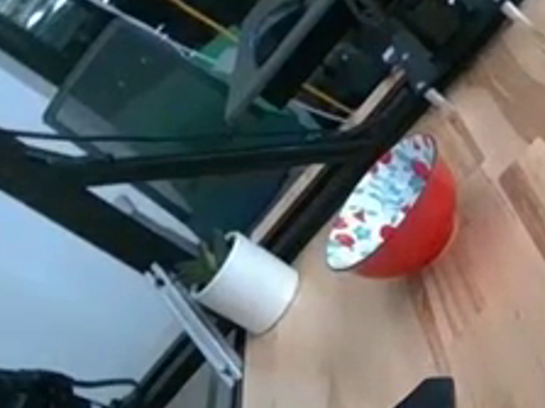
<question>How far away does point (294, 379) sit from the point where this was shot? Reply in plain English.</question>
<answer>It's about 67.7 cm away.</answer>
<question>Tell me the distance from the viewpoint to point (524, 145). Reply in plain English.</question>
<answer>Approximately 56.5 cm.</answer>
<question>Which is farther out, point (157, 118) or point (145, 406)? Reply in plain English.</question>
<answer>Looks like point (157, 118).</answer>
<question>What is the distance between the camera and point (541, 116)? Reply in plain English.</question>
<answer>Looks like 56.8 cm.</answer>
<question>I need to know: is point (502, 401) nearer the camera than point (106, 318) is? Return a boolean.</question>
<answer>true</answer>
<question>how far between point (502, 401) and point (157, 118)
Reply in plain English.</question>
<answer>Best guess: 277.8 cm.</answer>
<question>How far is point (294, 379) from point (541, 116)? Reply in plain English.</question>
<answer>They're about 30.1 cm apart.</answer>
